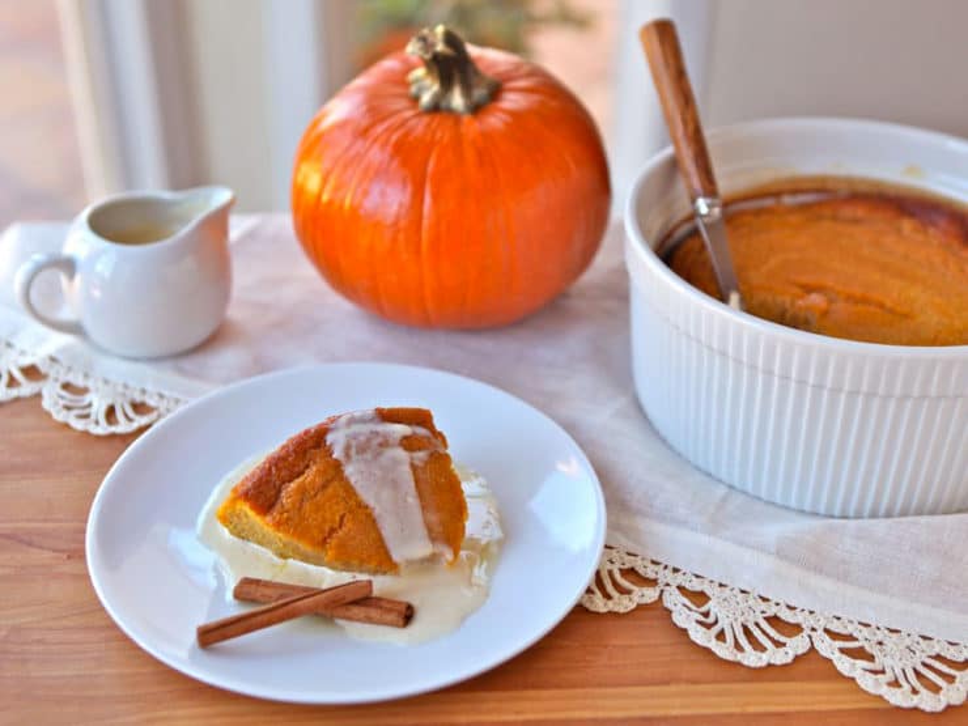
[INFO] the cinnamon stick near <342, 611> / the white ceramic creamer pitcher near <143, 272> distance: 23 cm
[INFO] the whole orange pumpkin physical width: 15 cm
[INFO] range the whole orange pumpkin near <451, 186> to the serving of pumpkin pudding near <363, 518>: 20 cm
